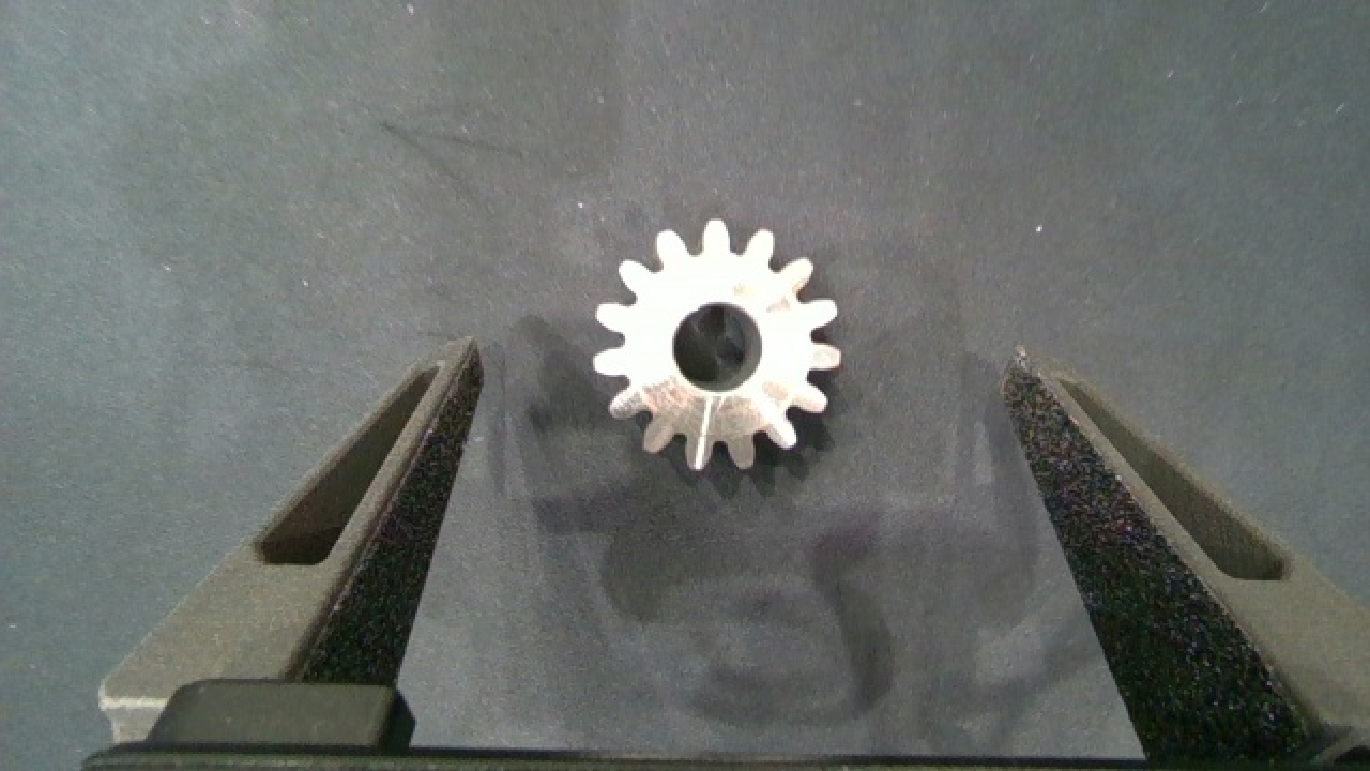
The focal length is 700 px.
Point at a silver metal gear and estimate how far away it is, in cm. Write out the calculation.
Position in the image: (716, 414)
Opposite edges: (710, 221), (720, 439)
Apparent size = √((720 - 710)² + (439 - 221)²) = 218 px
Actual size ≈ 3.7 cm
Distance from the camera = focal length · actual size / apparent size = 700 · 3.7 / 218 = 11.9 cm
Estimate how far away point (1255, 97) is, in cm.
14.6
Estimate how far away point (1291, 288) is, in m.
0.151
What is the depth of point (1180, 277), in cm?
14.9
